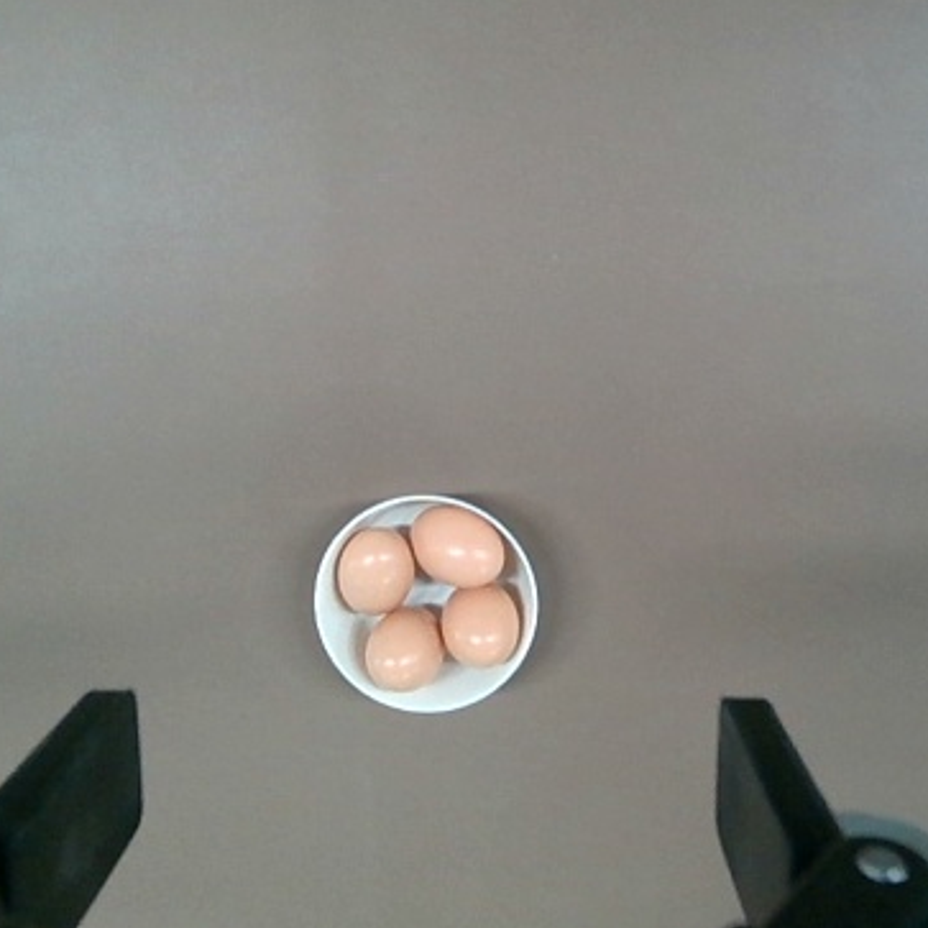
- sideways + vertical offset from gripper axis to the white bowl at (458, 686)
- Aligning the claw with the white bowl at (458, 686) in the tool frame takes 9 mm left and 159 mm down.
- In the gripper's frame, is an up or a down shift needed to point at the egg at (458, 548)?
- In gripper coordinates, the vertical direction toward the egg at (458, 548) is down.
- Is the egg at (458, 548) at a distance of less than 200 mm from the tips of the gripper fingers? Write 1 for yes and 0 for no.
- 0
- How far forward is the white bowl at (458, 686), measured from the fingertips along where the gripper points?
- The fingertips would draw even with the white bowl at (458, 686) after a forward move of 354 mm.
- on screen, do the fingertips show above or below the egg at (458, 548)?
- The fingertips appear below the egg at (458, 548) in the shot.
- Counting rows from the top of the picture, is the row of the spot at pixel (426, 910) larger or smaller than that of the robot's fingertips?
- The row number is larger for the spot at pixel (426, 910).
